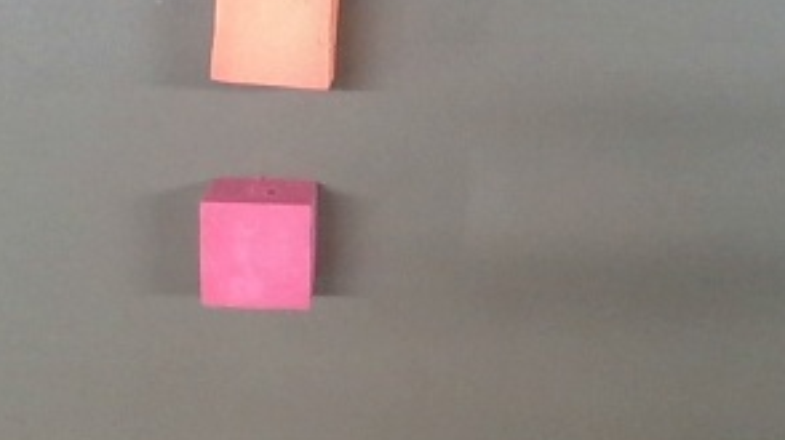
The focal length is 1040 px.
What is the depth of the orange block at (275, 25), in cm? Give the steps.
True size ≈ 6.1 cm
Edges: (216, 21), (335, 30)
Apparent size = √((335 − 216)² + (30 − 21)²) = 119 px
Distance from the camera = focal length × true size ÷ apparent size = 1040 × 6.1 ÷ 119 = 53.3 cm
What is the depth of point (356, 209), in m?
0.61
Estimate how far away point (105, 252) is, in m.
0.62
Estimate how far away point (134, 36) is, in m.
0.59
